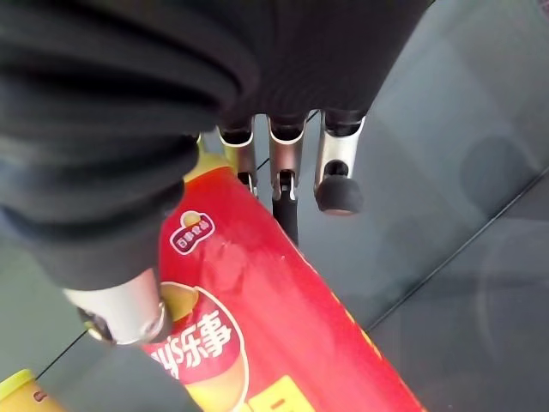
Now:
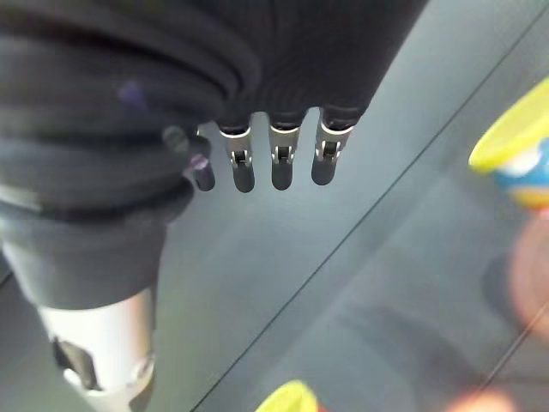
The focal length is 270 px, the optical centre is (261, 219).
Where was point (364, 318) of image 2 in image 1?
hidden
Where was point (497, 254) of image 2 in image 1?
[489, 139]
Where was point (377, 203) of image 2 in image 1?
hidden
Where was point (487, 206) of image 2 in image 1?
[490, 84]
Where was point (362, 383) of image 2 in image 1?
[329, 258]
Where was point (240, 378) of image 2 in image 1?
hidden
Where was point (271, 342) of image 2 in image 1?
hidden
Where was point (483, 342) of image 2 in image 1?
[455, 228]
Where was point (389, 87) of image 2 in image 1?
out of view
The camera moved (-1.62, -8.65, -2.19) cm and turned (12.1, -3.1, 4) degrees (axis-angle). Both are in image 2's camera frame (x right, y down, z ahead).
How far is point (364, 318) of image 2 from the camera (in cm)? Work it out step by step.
Match in image 1: hidden, so can't triangulate
Depth by eye ≈ 32.1 cm
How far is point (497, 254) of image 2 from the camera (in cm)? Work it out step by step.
Match in image 1: (489, 139)
Lens distortion: small
Corrected for the turn = (489, 139) rotated by (-12.1, 3.1, -4) degrees = (500, 180)
Shift in y = 180 − 254 = -74 px
Pixels from centre = 180 − 219 = -39 px
Depth = (focal length × move down − pixels from centre × move ahead) / shift = (270 × (-8.65) − (-39) × (-2.19)) / (-74) = (-2335.5 − 85.41) / (-74) = -2420.91 / (-74) = 32.7 cm
